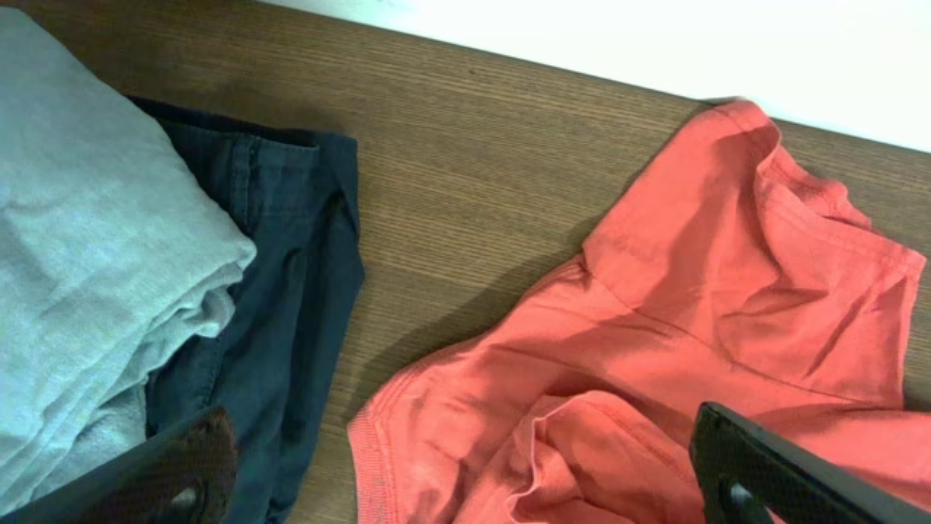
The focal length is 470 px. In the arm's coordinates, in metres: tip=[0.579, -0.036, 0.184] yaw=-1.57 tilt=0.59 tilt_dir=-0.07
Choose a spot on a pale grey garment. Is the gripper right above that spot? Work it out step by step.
Pale grey garment: pixel (124, 249)
Going straight down, the gripper lands at: (450, 363)
Gap right in the picture ≈ -0.138 m
Gap up in the picture ≈ 0.051 m
Picture right, in the arm's axes = (cos(yaw), sin(yaw)) = (cos(-1.57), sin(-1.57)) = (0.001, -1.000)
Picture up, in the arm's axes = (-sin(yaw), cos(yaw)) = (1.000, 0.001)
Move = gap right × picture right + gap up × picture up = -0.138 × (0.001, -1.000) + 0.051 × (1.000, 0.001) = (0.051, 0.138) m
Goal = tip + move = (0.579, -0.036) + (0.051, 0.138) = (0.630, 0.102) m
Length of the move = √(0.051² + 0.138²) = 0.147 m
Lined up (within 0.02 m)? 0.147 ≥ 0.02, so no
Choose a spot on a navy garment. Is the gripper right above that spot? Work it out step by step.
Navy garment: pixel (277, 175)
Going straight down, the gripper lands at: (450, 363)
Gap right in the picture ≈ -0.090 m
Gap up in the picture ≈ 0.096 m
Picture right, in the arm's axes = (cos(yaw), sin(yaw)) = (cos(-1.57), sin(-1.57)) = (0.001, -1.000)
Picture up, in the arm's axes = (-sin(yaw), cos(yaw)) = (1.000, 0.001)
Move = gap right × picture right + gap up × picture up = -0.090 × (0.001, -1.000) + 0.096 × (1.000, 0.001) = (0.096, 0.090) m
Goal = tip + move = (0.579, -0.036) + (0.096, 0.090) = (0.675, 0.054) m
Length of the move = √(0.096² + 0.090²) = 0.132 m
Lined up (within 0.02 m)? 0.132 ≥ 0.02, so no
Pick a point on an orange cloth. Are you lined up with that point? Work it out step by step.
Orange cloth: pixel (732, 297)
Going straight down, the gripper lands at: (450, 363)
Gap right in the picture ≈ 0.171 m
Gap up in the picture ≈ 0.039 m
Picture right, in the arm's axes = (cos(yaw), sin(yaw)) = (cos(-1.57), sin(-1.57)) = (0.001, -1.000)
Picture up, in the arm's axes = (-sin(yaw), cos(yaw)) = (1.000, 0.001)
Move = gap right × picture right + gap up × picture up = 0.171 × (0.001, -1.000) + 0.039 × (1.000, 0.001) = (0.039, -0.171) m
Goal = tip + move = (0.579, -0.036) + (0.039, -0.171) = (0.618, -0.207) m
Length of the move = √(0.039² + (-0.171)²) = 0.175 m
Lined up (within 0.02 m)? 0.175 ≥ 0.02, so no
